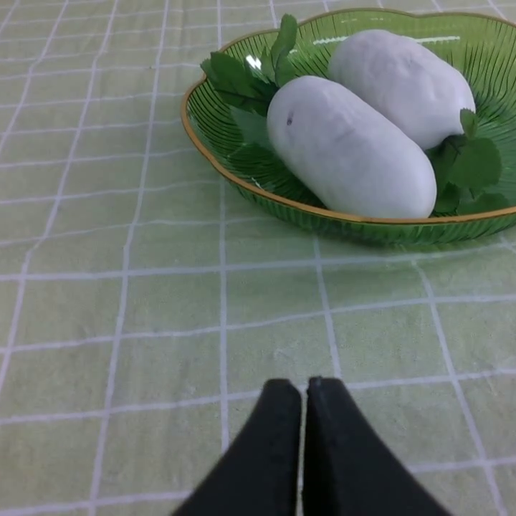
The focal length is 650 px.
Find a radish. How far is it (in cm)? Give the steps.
Location: (352, 156)
Edge pixels: (316, 195), (385, 117)
Apparent size = sqrt((385 - 316)**2 + (195 - 117)**2) = 104 px
Real size ~ 5.3 cm
Depth = focal length * real size / apparent size = 650 * 5.3 / 104 = 33.1 cm
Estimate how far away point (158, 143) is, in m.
0.418
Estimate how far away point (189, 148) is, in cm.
41.2
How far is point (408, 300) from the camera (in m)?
0.300
